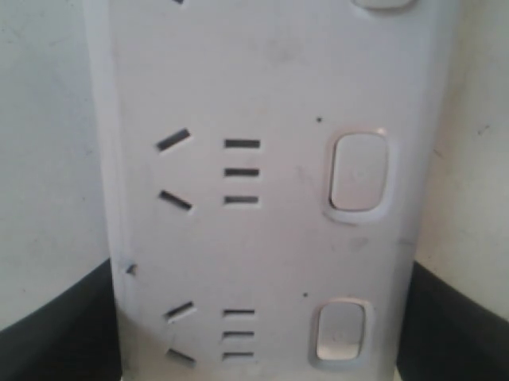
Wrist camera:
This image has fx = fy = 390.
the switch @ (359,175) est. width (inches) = 0.4
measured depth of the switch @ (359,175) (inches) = 3.0
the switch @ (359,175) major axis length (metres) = 0.016
